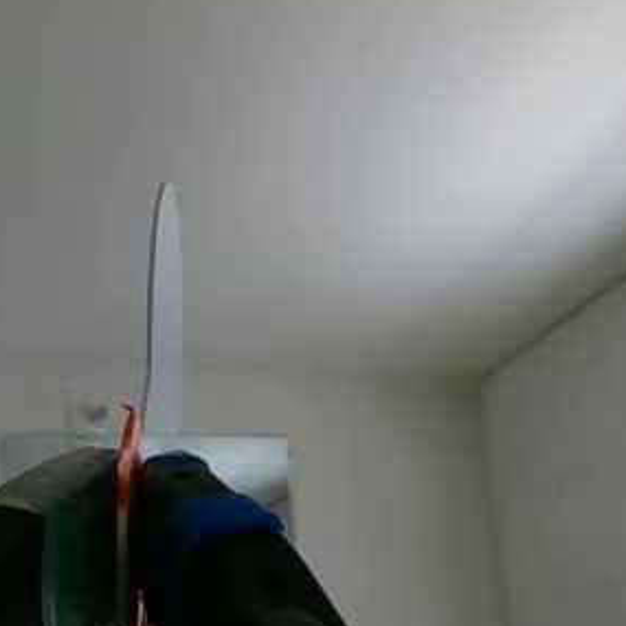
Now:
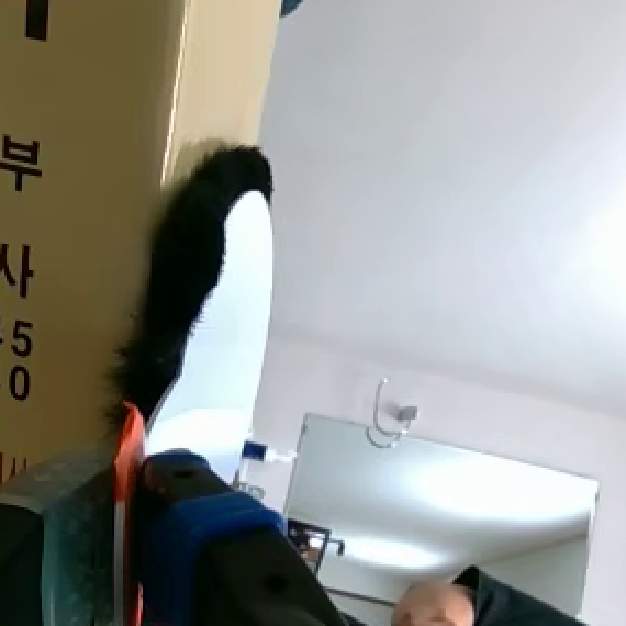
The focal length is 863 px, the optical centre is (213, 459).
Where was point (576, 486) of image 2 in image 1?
[269, 447]
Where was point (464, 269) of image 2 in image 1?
[110, 266]
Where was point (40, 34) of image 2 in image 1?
out of view
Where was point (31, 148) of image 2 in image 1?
out of view
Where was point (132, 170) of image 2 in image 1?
out of view
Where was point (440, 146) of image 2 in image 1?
[47, 153]
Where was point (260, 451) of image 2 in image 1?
out of view
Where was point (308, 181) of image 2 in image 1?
out of view
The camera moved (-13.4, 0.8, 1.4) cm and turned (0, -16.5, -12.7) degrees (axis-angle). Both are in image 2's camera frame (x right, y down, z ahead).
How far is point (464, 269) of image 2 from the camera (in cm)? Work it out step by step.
Match in image 1: (110, 266)
Lens distortion: small
Corrected for the turn = (110, 266) rotated by (0, 16.5, 12.7) degrees = (404, 273)
Shift in x = 404 - 464 = -60 px
Pixels from centre = 404 - 213 = 191 px
Depth = (focal length * move right - pixels from centre * move ahead) / shift = (863 * (-13.4) - 191 * 1.4) / (-60) = (-11564.2 - 267.4) / (-60) = -11831.6 / (-60) = 197.2 cm
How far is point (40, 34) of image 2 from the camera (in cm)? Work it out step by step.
Match in image 1: out of view, so can't triangulate
Estimated depth: about 11.6 cm
